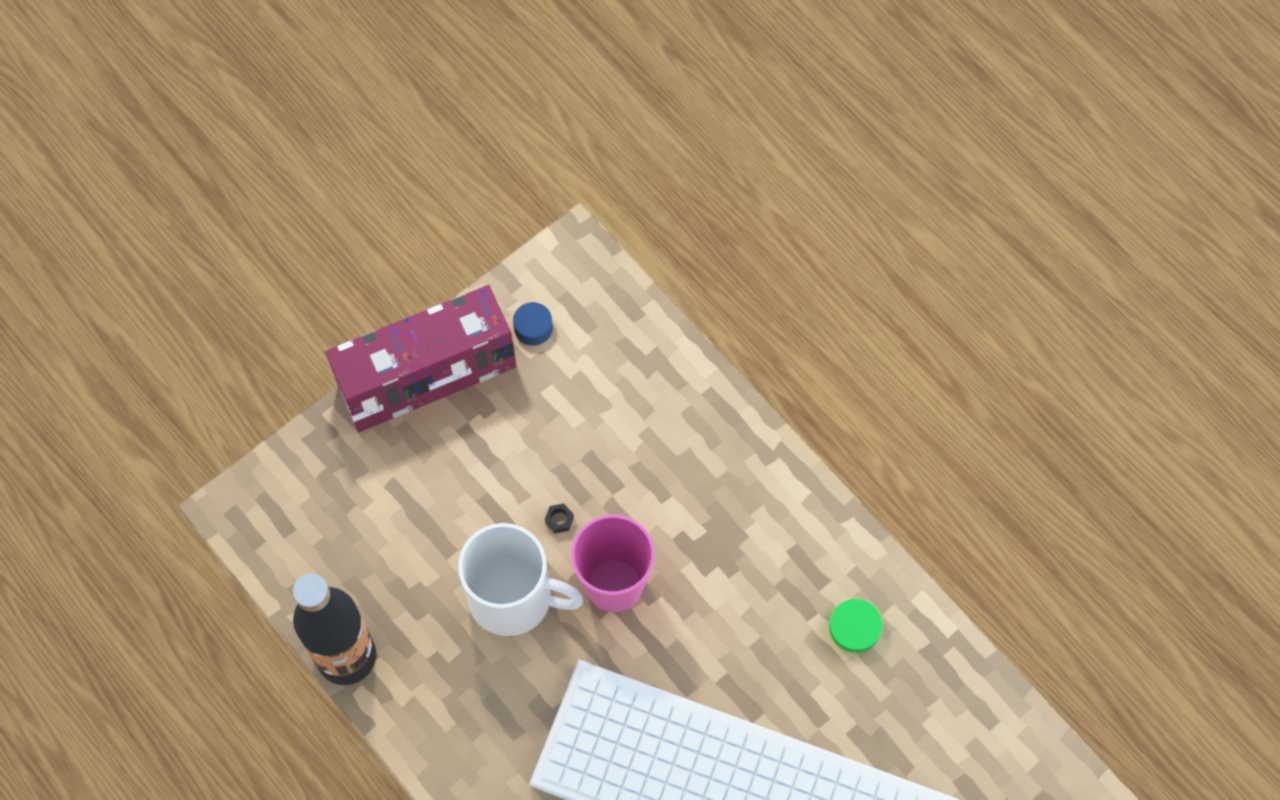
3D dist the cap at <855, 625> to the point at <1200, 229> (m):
1.19
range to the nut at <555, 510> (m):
2.08
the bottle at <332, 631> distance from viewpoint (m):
1.88
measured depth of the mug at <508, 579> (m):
2.06
